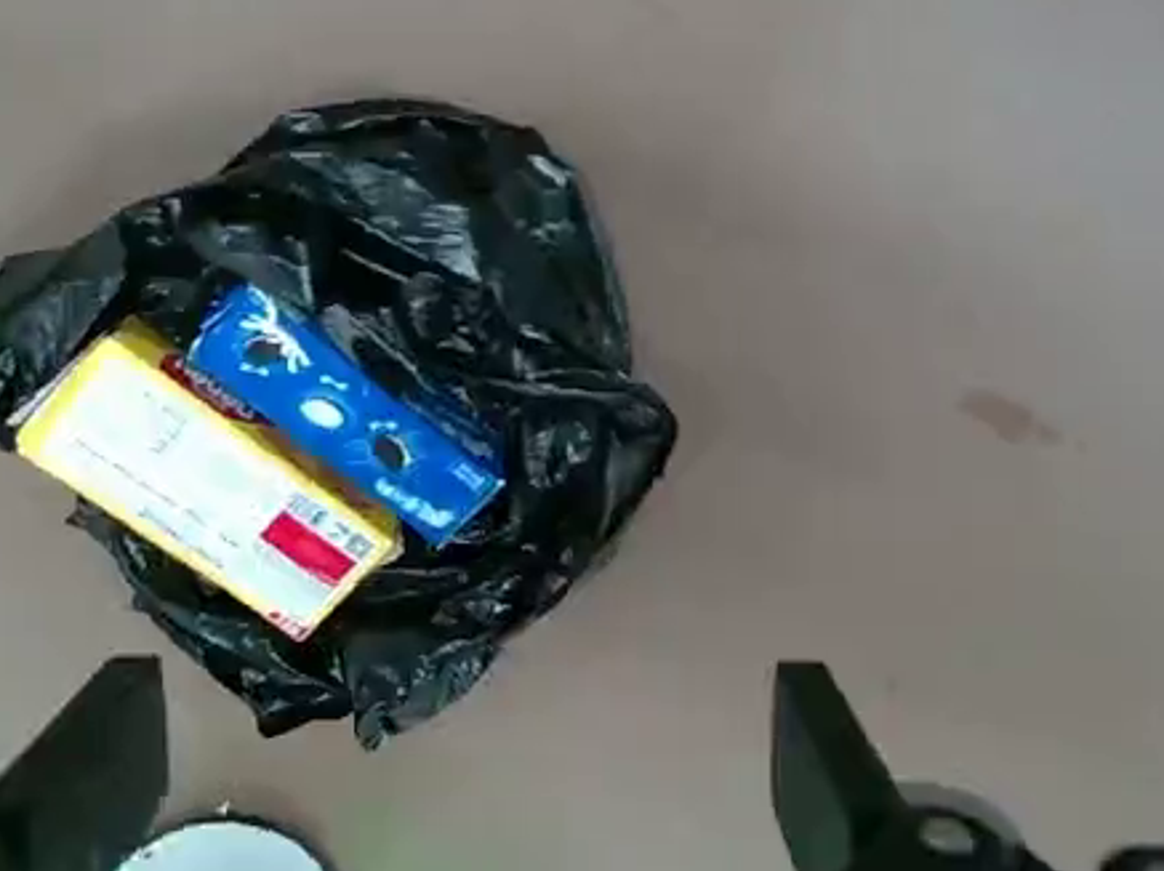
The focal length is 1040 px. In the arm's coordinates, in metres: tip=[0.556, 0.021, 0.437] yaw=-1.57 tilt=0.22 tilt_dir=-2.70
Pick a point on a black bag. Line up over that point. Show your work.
Black bag: at (427, 227)
Spot straight below the gripper: (452, 211)
Gap right in the picture ≈ -0.012 m
Gap up in the picture ≈ -0.007 m
Picture right, in the arm's axes = (cos(yaw), sin(yaw)) = (cos(-1.57), sin(-1.57)) = (0.001, -1.000)
Picture up, in the arm's axes = (-sin(yaw), cos(yaw)) = (1.000, 0.001)
Move = gap right * picture right + gap up * picture up = -0.012 * (0.001, -1.000) + (-0.007) * (1.000, 0.001) = (-0.007, 0.012) m
Target = tip + move = (0.556, 0.021) + (-0.007, 0.012) = (0.549, 0.033) m
Distance to move = sqrt((-0.007)^2 + 0.012^2) = 0.014 m
Lined up to begin with (within 0.02 m)? 0.014 < 0.02, so yes
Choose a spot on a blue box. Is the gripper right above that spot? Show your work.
Blue box: at (408, 459)
Spot straight below the gripper: (452, 211)
Gap right in the picture ≈ -0.027 m
Gap up in the picture ≈ -0.143 m
Picture right, in the arm's axes = (cos(yaw), sin(yaw)) = (cos(-1.57), sin(-1.57)) = (0.001, -1.000)
Picture up, in the arm's axes = (-sin(yaw), cos(yaw)) = (1.000, 0.001)
Move = gap right * picture right + gap up * picture up = -0.027 * (0.001, -1.000) + (-0.143) * (1.000, 0.001) = (-0.143, 0.027) m
Target = tip + move = (0.556, 0.021) + (-0.143, 0.027) = (0.413, 0.048) m
Distance to move = sqrt((-0.143)^2 + 0.027^2) = 0.146 m
Lined up (within 0.02 m)? 0.146 >= 0.02, so no
